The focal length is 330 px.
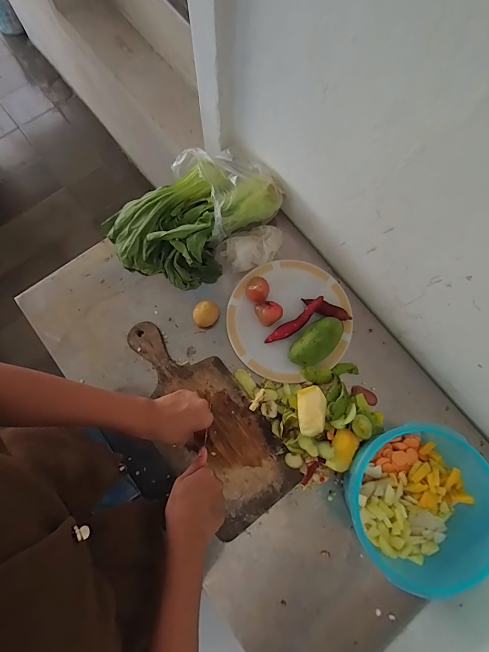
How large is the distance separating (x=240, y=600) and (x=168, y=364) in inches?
14.70

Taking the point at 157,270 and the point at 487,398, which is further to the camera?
the point at 157,270

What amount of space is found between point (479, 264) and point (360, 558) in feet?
1.53

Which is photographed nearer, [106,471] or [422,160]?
[422,160]

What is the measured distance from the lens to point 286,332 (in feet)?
1.90

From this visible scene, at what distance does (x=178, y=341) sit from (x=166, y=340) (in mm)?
21

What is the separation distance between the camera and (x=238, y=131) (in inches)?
23.03

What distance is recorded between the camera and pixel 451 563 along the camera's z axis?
44.1 cm

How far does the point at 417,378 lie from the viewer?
0.59 metres

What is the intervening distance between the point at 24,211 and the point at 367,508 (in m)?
1.76

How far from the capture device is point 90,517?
1.114 feet

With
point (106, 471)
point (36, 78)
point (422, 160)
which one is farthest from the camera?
point (36, 78)

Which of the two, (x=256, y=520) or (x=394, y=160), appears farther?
(x=256, y=520)

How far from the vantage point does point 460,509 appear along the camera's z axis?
49.7cm

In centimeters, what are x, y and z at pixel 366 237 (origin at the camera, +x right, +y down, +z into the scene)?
(18.4, -13.4, 49.7)

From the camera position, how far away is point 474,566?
16.41 inches

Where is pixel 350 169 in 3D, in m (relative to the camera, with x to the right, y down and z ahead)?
(0.141, -0.209, 0.440)

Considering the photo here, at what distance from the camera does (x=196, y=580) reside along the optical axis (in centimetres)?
36.4

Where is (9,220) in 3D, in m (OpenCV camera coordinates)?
(-1.073, -0.480, 1.505)

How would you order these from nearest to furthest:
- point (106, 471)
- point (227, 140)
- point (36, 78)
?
point (106, 471) < point (227, 140) < point (36, 78)

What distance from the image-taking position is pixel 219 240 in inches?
23.54

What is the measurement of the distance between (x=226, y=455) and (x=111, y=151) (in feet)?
5.15

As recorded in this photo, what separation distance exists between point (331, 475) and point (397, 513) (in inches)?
4.14
